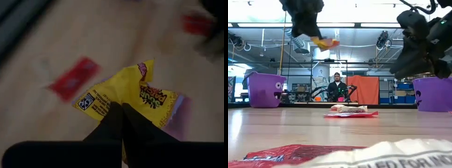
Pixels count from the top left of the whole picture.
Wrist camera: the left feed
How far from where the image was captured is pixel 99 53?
36.7 cm

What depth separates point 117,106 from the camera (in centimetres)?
10.1

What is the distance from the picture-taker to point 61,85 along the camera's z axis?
33.2 cm

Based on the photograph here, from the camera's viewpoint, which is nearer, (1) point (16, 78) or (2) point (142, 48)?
(1) point (16, 78)

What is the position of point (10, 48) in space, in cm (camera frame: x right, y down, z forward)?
(-23.8, -8.3, 34.8)

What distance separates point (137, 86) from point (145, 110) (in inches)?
0.83

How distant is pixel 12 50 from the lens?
350 millimetres

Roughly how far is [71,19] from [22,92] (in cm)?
22.2

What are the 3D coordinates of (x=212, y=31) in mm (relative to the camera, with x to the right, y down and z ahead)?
(173, -90, 261)

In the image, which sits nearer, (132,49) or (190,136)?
(190,136)

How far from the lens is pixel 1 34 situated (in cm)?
36.8

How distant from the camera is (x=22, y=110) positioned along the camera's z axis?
30.8cm

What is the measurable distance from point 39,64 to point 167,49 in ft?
1.022

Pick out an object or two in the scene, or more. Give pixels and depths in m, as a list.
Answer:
- yellow candy (133, 92): 0.125 m

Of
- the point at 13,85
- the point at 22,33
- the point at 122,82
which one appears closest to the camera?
the point at 122,82

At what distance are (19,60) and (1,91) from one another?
0.265 feet

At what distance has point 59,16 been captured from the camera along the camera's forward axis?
1.315 ft

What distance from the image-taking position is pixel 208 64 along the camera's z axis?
0.372m
